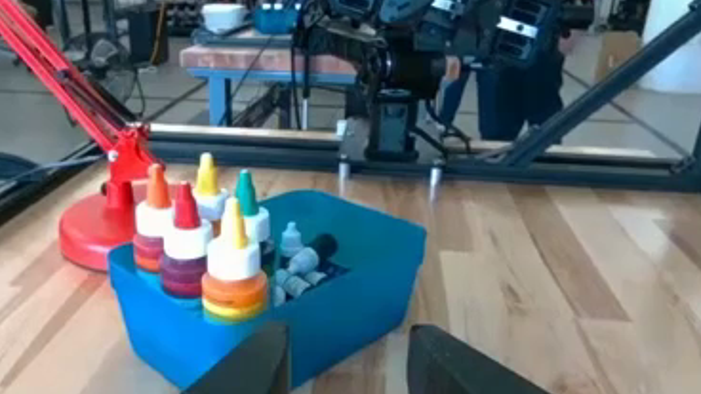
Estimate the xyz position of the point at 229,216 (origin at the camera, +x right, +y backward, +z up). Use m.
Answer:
(-0.061, -0.308, -0.010)

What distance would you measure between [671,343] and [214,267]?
29.9cm

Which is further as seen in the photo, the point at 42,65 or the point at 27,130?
the point at 27,130

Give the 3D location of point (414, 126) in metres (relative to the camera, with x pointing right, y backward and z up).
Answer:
(0.072, -0.738, 0.081)

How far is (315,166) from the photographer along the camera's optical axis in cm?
73.3

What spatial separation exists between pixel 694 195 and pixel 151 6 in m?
3.970

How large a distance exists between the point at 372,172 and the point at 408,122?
8.0 cm

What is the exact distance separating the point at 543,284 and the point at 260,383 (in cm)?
42.6

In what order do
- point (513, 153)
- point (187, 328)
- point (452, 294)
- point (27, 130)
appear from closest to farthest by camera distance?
point (187, 328), point (452, 294), point (513, 153), point (27, 130)

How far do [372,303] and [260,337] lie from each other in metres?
0.293

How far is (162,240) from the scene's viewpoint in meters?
0.344

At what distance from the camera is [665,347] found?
0.403 m

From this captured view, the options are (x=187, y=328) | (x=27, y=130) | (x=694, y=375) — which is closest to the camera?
(x=187, y=328)

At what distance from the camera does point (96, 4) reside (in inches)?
164.45

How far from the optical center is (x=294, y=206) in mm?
476

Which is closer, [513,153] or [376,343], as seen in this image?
[376,343]

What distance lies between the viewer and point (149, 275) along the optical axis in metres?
0.357

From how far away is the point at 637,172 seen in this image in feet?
2.314

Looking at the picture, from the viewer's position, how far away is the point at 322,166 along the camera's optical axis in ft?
2.405

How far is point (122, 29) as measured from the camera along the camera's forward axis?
407.4 centimetres

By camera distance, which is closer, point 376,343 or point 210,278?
point 210,278

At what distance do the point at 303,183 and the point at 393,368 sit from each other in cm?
32.4

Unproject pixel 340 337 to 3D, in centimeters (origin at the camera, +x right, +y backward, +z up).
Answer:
(-0.7, -36.7, -8.5)
